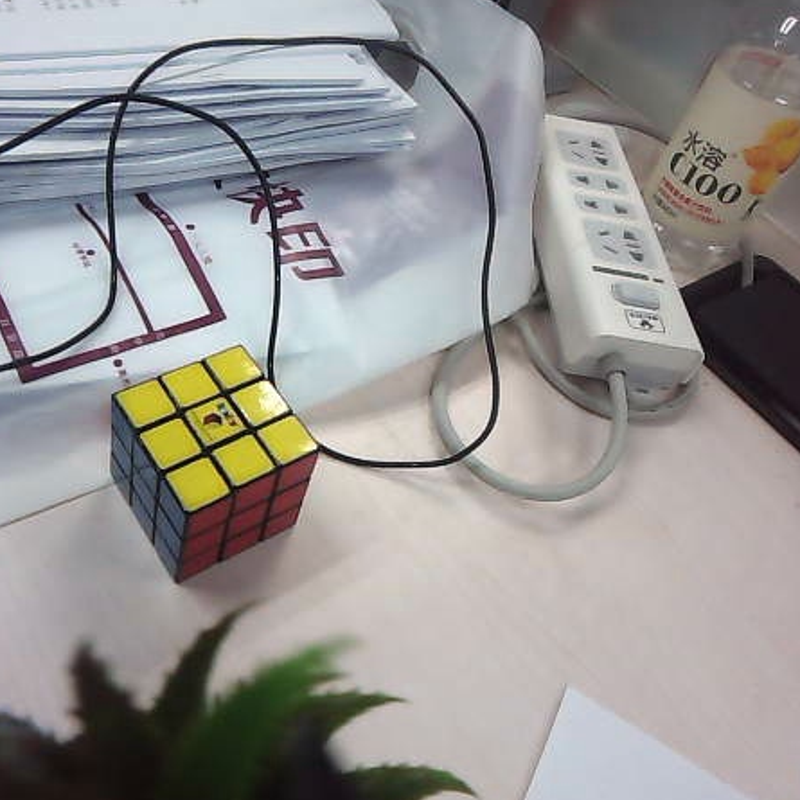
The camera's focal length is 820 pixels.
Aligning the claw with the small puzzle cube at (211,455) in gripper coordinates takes 1.9 centimeters left and 8.3 centimeters down.
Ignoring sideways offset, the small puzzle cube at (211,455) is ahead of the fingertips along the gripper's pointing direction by 17.3 centimeters.
